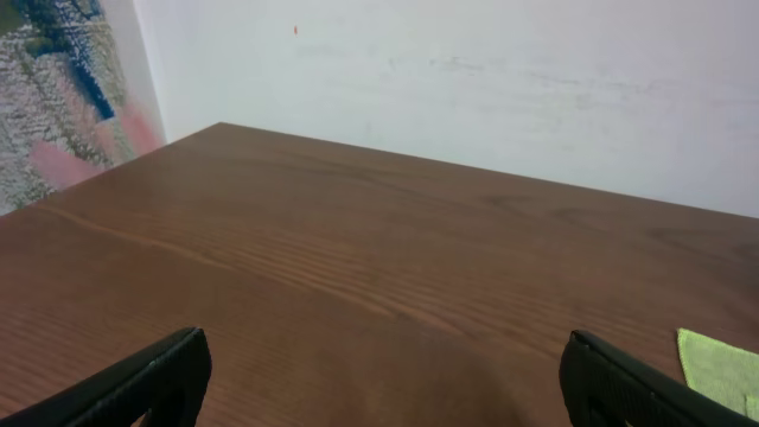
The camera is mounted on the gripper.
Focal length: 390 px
does the gripper need to shift right to line up with the green cloth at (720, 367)
Return a boolean.
Answer:
True
Give the up/down error between the gripper's forward axis and the green cloth, measured in the wrist camera view. No need to be exact.
Answer:
17 cm down.
Given the gripper's current pointing direction, how far ahead of the fingertips is the green cloth? No need to be exact.
Answer:
15 cm.
